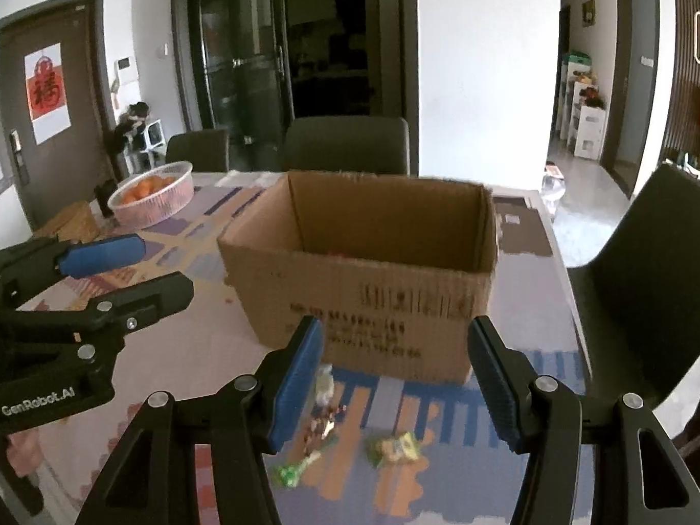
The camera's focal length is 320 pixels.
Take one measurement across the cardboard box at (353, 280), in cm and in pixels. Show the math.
Physical size ≈ 20.5 cm
Edge pixels: (343, 367), (366, 175)
Size in pixels = √((366 − 343)² + (367 − 175)²) = 193 px
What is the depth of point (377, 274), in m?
0.21
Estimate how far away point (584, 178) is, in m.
2.56
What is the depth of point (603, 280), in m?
0.67
